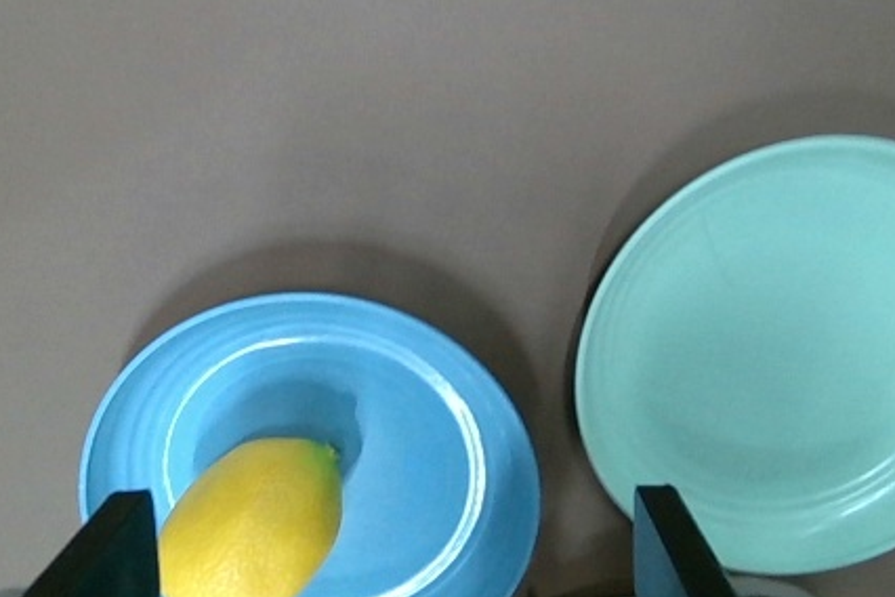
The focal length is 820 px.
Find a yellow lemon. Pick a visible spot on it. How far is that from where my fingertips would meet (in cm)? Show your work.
Where the fingertips would meet: pixel (396, 499), depth ~ 16.4 cm
Yellow lemon: pixel (246, 537), depth ~ 30.5 cm
Ahead = object depth - fingertip depth = 30.5 - 16.4 = 14.1 cm
Right of the fingertips ~ -6.6 cm
Down from the fingertips ~ 6.6 cm
Distance = sqrt(ahead**2 + right**2 + down**2) = sqrt(14.1**2 + (-6.6)**2 + 6.6**2) = 16.9 cm
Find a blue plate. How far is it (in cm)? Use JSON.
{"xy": [433, 547], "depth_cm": 37.5}
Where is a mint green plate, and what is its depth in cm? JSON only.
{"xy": [816, 335], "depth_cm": 35.6}
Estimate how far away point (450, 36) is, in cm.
32.7
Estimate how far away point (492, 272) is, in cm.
35.3
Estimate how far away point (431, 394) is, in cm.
35.2
